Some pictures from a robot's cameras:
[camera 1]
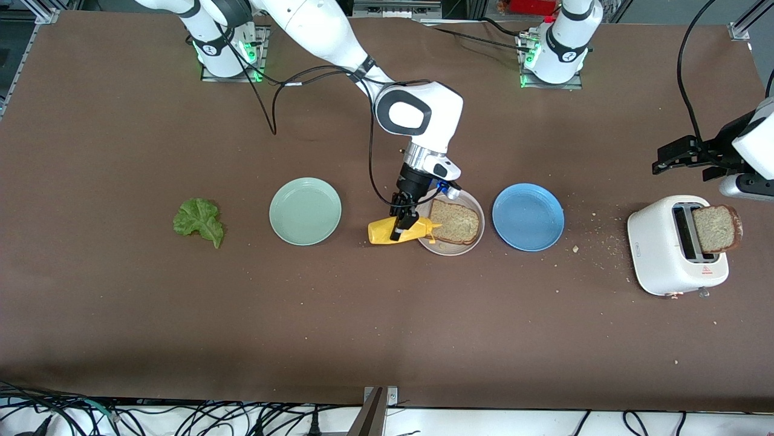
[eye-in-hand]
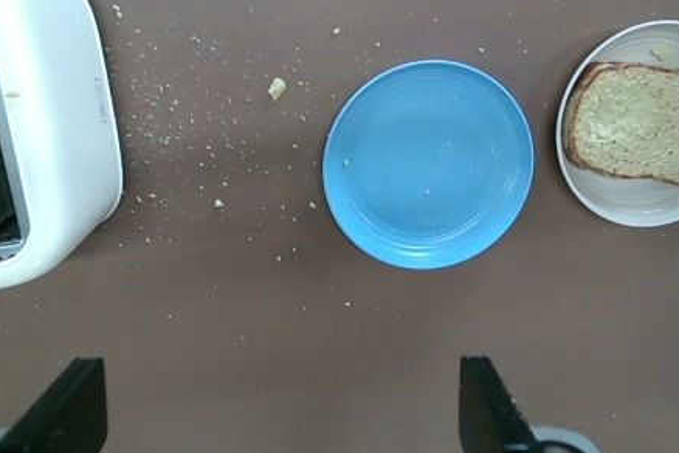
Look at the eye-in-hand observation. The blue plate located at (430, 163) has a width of 19.8 cm.
